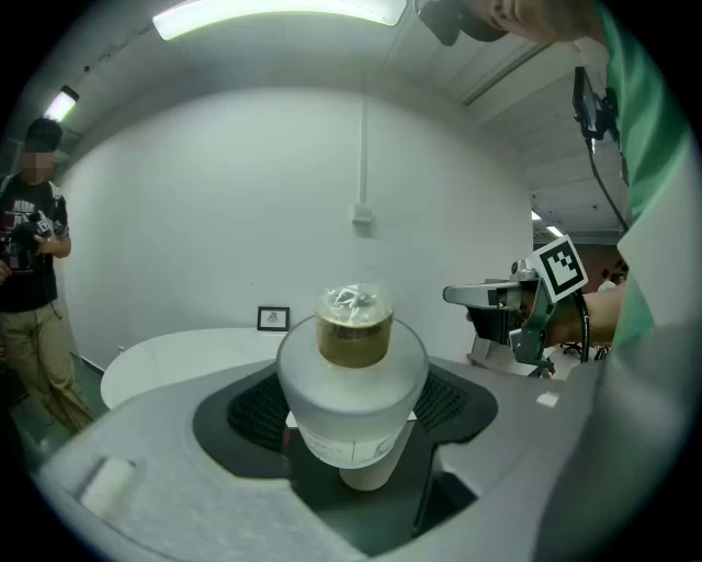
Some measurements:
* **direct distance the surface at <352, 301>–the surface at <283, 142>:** 1.02 metres
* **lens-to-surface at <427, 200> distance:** 0.85 metres
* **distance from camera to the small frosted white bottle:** 0.06 metres
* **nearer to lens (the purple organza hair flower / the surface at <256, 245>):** no purple organza hair flower visible
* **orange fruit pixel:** not in view
